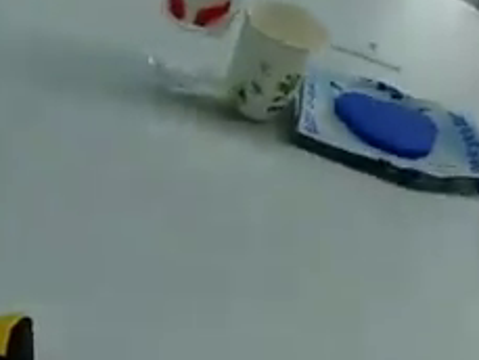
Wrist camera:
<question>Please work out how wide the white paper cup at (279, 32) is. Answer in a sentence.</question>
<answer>To grasp the white paper cup at (279, 32), the gripper must open about 5.3 centimeters.</answer>
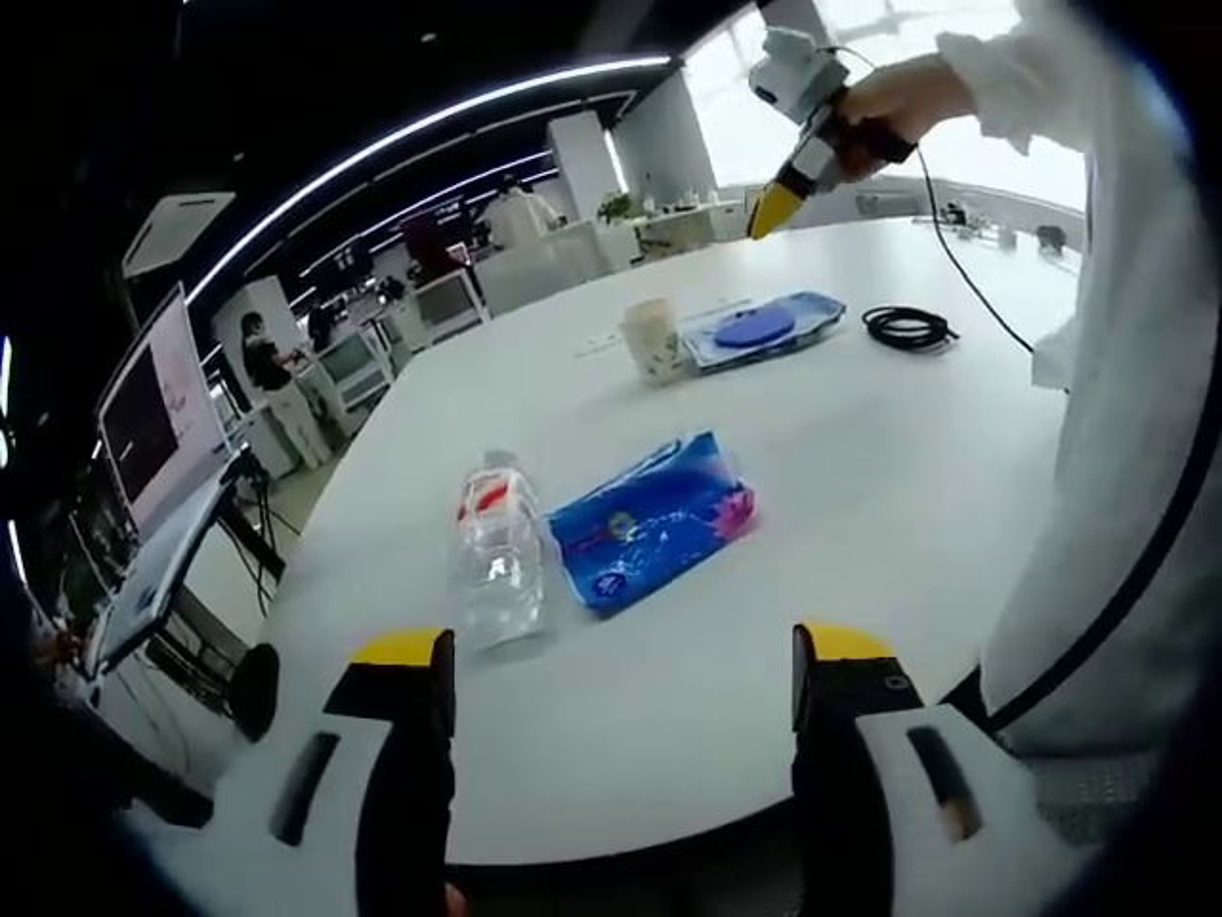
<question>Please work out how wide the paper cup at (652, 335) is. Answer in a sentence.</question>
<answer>To grasp the paper cup at (652, 335), the gripper must open about 5.1 centimeters.</answer>
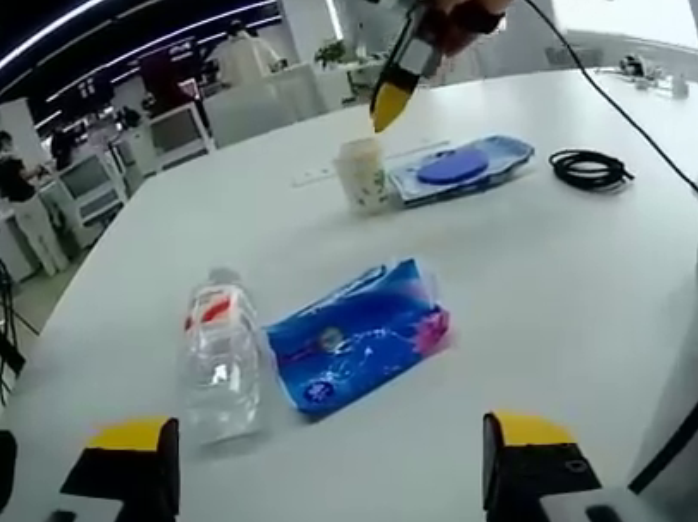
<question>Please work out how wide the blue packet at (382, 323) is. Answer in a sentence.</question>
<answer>To grasp the blue packet at (382, 323), the gripper must open about 7.9 centimeters.</answer>
